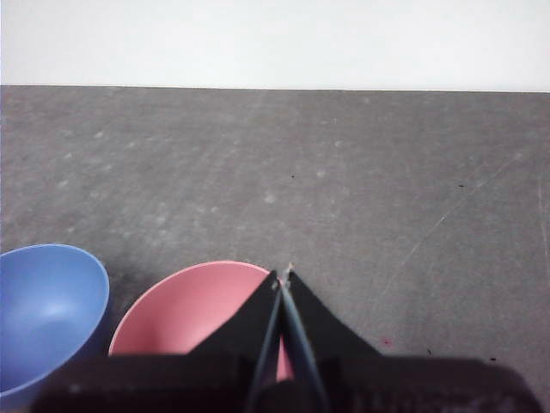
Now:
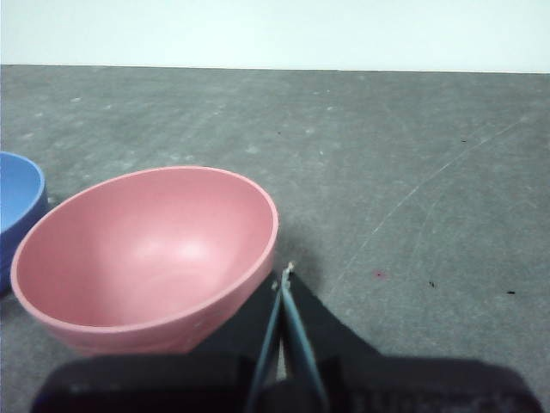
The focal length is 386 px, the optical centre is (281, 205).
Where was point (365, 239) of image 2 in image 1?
[374, 304]
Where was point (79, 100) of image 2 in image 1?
[102, 135]
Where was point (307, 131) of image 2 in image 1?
[318, 173]
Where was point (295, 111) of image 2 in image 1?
[305, 147]
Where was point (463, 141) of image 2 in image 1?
[461, 186]
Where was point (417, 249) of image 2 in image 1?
[417, 314]
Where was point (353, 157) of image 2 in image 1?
[361, 206]
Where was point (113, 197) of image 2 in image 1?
[167, 291]
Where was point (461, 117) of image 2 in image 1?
[459, 154]
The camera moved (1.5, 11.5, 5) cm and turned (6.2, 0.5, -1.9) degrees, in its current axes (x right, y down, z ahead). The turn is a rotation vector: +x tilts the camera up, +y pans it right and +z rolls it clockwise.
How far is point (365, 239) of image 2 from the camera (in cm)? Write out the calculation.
In image 1: (374, 304)
Lens distortion: small
Corrected for the turn = (374, 304) rotated by (-6.2, -0.5, 1.9) degrees = (369, 353)
Parallax in y = 353 - 239 = 114 px
Pixels from centre = 353 - 205 = 148 px
Depth = (focal length · move down - pixels from centre · move ahead) / parallax = (386 · 11.5 - 148 · 5) / 114 = (4439 - 740) / 114 = 3699 / 114 = 32.4 cm
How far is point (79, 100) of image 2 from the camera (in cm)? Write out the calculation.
In image 1: (102, 135)
Lens distortion: small
Corrected for the turn = (102, 135) rotated by (-6.2, -0.5, 1.9) degrees = (102, 171)
Parallax in y = 171 - 100 = 71 px
Pixels from centre = 171 - 205 = -34 px
Depth = (focal length · move down - pixels from centre · move ahead) / parallax = (386 · 11.5 - (-34) · 5) / 71 = (4439 - (-170)) / 71 = 4609 / 71 = 64.9 cm
